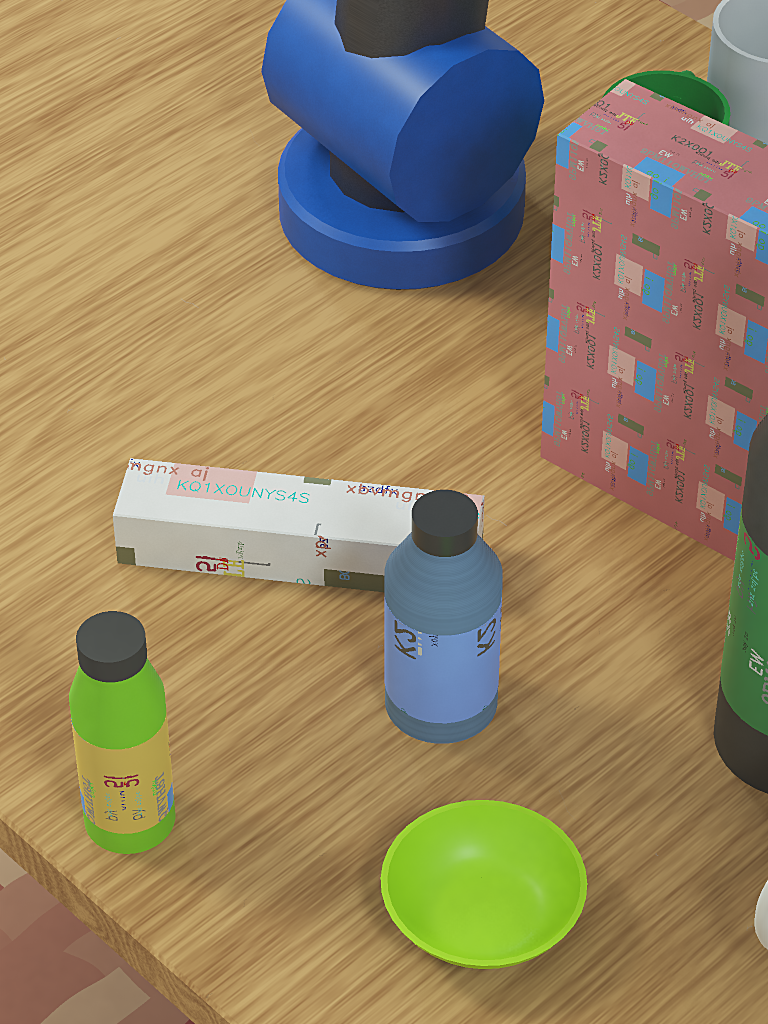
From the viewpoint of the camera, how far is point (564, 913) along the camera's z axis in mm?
1241

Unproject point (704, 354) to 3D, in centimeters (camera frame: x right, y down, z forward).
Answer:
(15.3, -7.5, 133.8)

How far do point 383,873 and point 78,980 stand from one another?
1.15 meters

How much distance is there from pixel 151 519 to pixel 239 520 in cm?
4.4

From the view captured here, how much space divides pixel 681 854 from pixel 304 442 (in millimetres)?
325

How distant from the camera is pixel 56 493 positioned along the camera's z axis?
1449mm

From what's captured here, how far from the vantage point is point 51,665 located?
136.6 cm

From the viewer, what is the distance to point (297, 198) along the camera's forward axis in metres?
1.56

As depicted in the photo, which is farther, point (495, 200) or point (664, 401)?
point (495, 200)

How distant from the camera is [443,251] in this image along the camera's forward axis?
60.69 inches

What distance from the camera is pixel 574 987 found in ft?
4.04

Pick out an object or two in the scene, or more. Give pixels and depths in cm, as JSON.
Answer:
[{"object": "bowl", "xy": [483, 883], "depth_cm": 126.7}]

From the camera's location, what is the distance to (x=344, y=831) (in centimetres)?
129.4

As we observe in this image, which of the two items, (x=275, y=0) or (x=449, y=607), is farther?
(x=275, y=0)

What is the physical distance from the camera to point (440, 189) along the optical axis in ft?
5.00

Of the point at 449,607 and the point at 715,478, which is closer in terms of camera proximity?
the point at 449,607

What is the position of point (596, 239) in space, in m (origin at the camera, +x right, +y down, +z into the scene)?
(0.102, -0.130, 1.341)

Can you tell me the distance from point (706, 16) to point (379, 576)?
6.688 ft
